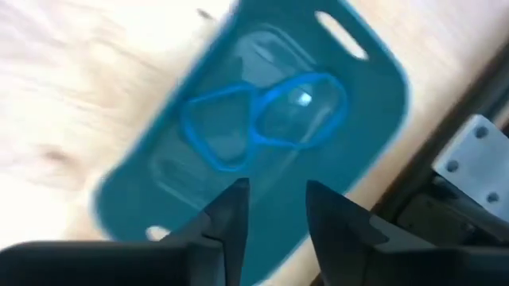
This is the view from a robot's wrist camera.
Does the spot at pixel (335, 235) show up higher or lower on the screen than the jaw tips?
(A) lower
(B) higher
A

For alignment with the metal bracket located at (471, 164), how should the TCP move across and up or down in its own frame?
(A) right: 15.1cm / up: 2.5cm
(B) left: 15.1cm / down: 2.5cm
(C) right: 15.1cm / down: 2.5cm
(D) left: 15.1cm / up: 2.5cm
C

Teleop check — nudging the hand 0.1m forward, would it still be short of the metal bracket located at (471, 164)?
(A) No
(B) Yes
A

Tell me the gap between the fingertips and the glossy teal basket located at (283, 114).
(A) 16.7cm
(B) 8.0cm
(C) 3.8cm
B

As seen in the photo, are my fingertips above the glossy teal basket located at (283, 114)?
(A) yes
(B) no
B

